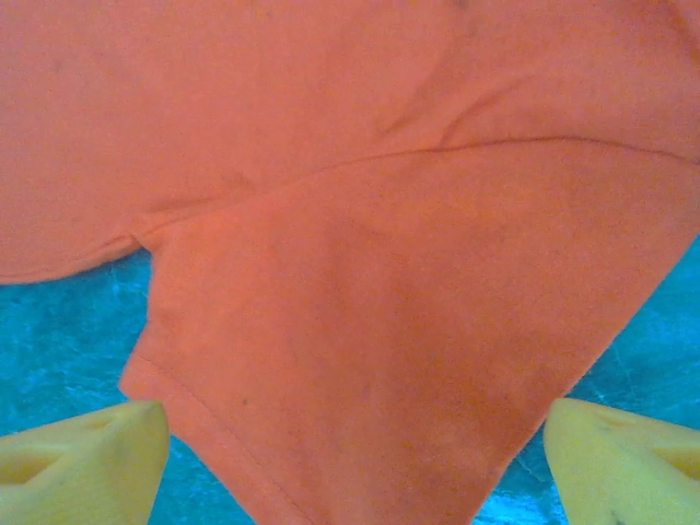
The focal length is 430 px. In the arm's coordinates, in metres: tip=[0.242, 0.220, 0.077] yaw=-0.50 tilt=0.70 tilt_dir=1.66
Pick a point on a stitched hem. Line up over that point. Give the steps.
Stitched hem: pixel (193, 423)
Spot straight below the gripper: (430, 377)
Offset right in the picture: about -0.107 m
Offset up in the picture: about -0.028 m
Picture right, in the arm's axes = (cos(yaw), sin(yaw)) = (cos(-0.50), sin(-0.50)) = (0.878, -0.479)
Picture up, in the arm's axes = (-sin(yaw), cos(yaw)) = (0.479, 0.878)
Move = offset right * picture right + offset up * picture up = -0.107 * (0.878, -0.479) + (-0.028) * (0.479, 0.878) = (-0.107, 0.027) m
New position = tip + move = (0.242, 0.220) + (-0.107, 0.027) = (0.135, 0.247) m
Length of the move = sqrt((-0.107)^2 + 0.027^2) = 0.110 m
Lined up before the move (within 0.02 m)? 0.110 >= 0.02, so no
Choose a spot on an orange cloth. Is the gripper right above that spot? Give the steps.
Orange cloth: pixel (405, 208)
Spot straight below the gripper: (430, 377)
Offset right in the picture: about -0.008 m
Offset up in the picture: about 0.061 m
Picture right, in the arm's axes = (cos(yaw), sin(yaw)) = (cos(-0.50), sin(-0.50)) = (0.878, -0.479)
Picture up, in the arm's axes = (-sin(yaw), cos(yaw)) = (0.479, 0.878)
Move = offset right * picture right + offset up * picture up = -0.008 * (0.878, -0.479) + 0.061 * (0.479, 0.878) = (0.022, 0.057) m
New position = tip + move = (0.242, 0.220) + (0.022, 0.057) = (0.264, 0.277) m
Length of the move = sqrt(0.022^2 + 0.057^2) = 0.061 m
Lined up (within 0.02 m)? 0.061 >= 0.02, so no
